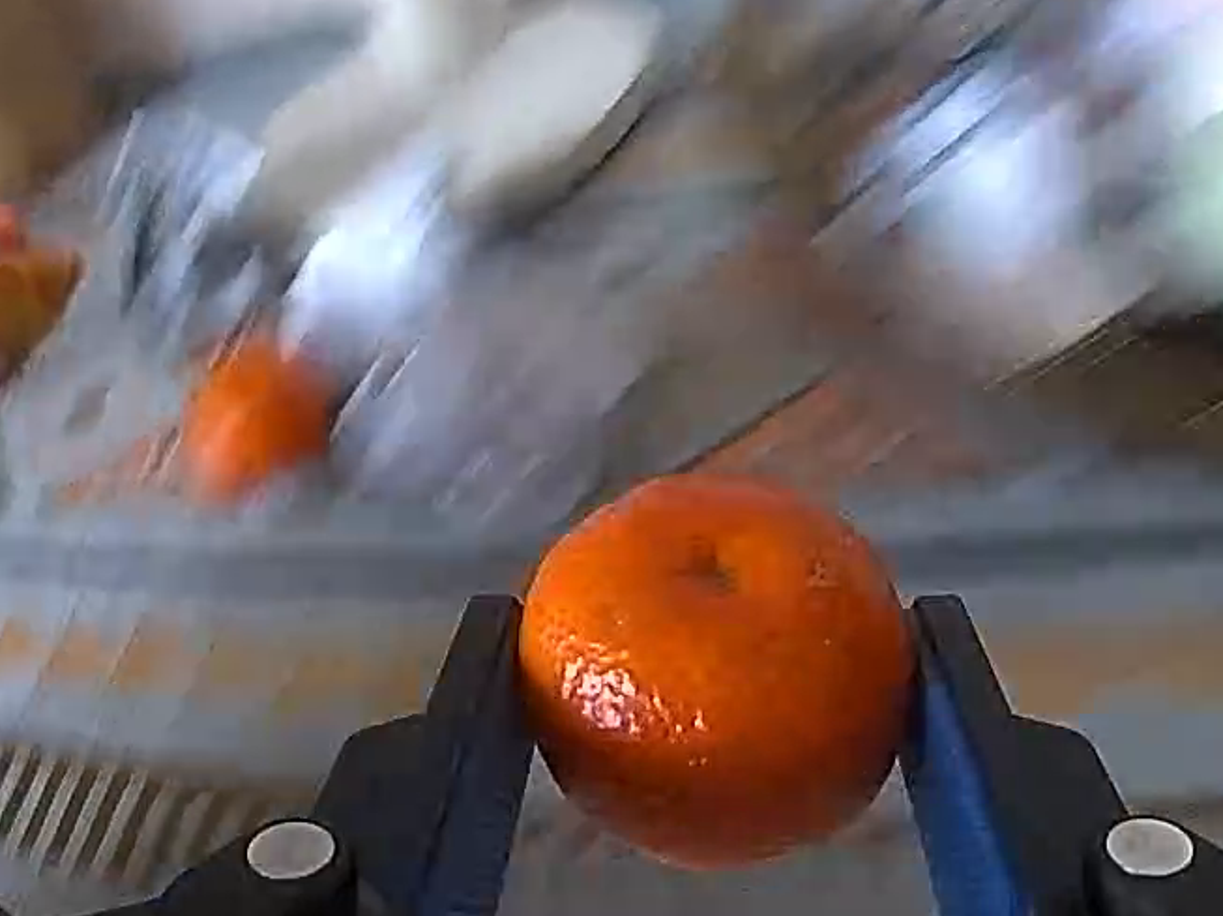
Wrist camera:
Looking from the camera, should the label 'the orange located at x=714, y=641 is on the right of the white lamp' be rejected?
no
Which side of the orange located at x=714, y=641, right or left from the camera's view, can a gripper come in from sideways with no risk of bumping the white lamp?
right
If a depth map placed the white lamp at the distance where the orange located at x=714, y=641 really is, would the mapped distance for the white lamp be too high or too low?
too low
